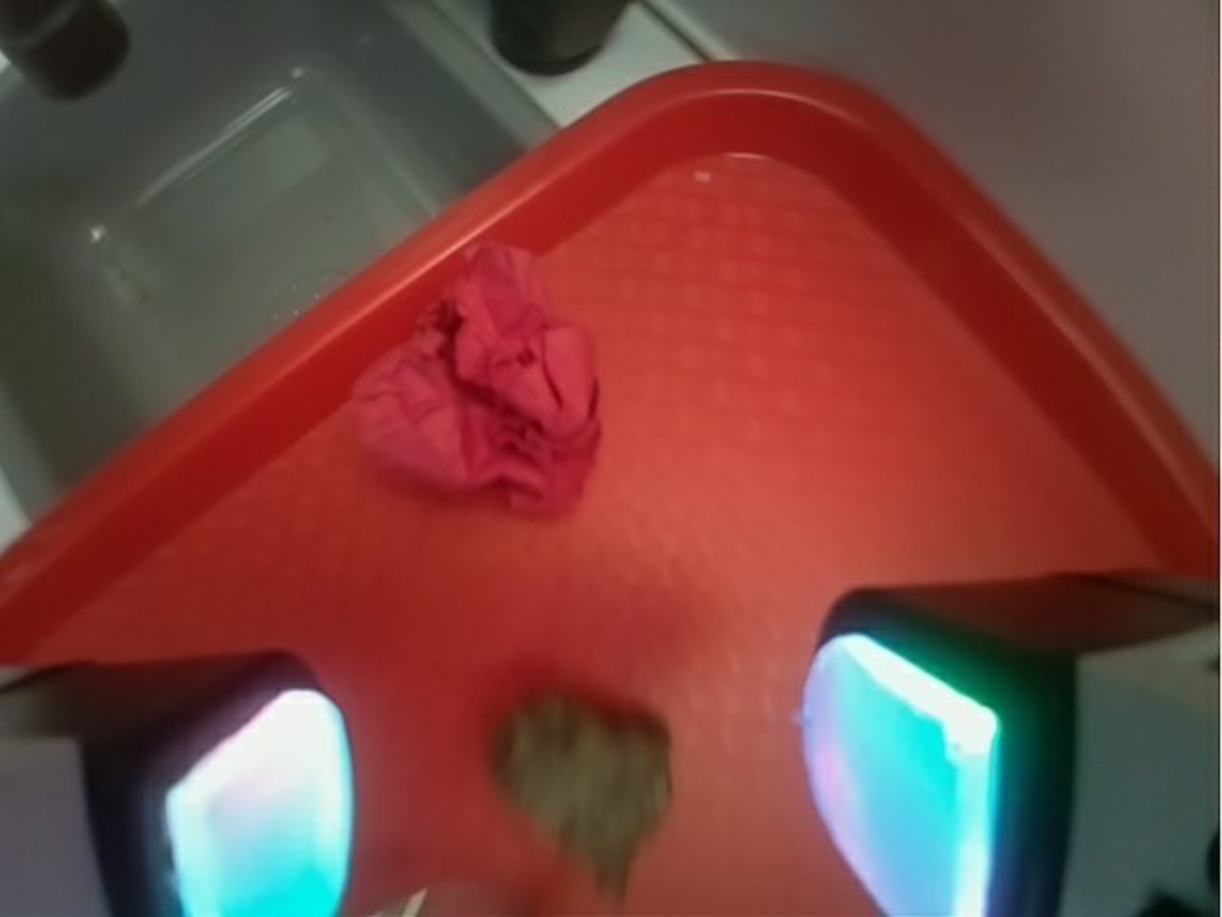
How wide is the rock at (x=589, y=776), so I know how far to open the claw? Use a full sentence.
To fit around the rock at (x=589, y=776), the fingers should spread 0.031 meters.
What depth would a depth sensor at the camera report for the rock at (x=589, y=776)? Use a full sentence.
Relative to the camera, the rock at (x=589, y=776) sits at a depth of 0.107 meters.
